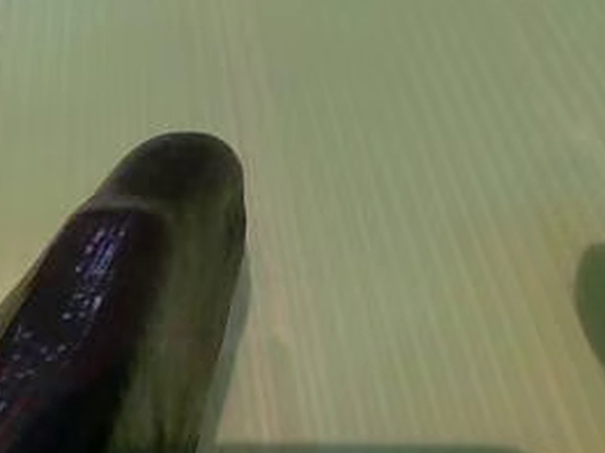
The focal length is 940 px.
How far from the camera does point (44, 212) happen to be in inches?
5.48

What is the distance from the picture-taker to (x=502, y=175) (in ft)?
0.461

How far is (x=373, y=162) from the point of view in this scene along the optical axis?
14.3cm

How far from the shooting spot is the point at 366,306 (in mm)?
126

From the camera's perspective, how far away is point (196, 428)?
0.347 feet

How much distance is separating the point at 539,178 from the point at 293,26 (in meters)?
0.053

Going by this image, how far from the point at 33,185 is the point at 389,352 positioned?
2.32 inches

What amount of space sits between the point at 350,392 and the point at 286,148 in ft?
0.139

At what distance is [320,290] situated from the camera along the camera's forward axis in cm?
12.7

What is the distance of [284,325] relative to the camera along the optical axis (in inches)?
4.88

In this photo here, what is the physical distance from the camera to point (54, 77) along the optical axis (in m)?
0.155

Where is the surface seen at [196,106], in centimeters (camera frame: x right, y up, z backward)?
(-1.7, 1.9, -15.0)

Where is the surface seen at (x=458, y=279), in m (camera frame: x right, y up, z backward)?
(0.022, -0.007, -0.128)

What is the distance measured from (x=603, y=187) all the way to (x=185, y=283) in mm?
79

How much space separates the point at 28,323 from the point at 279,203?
0.230 ft

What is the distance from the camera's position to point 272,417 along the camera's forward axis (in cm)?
11.6

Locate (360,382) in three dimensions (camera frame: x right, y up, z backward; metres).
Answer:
(0.007, -0.019, -0.119)
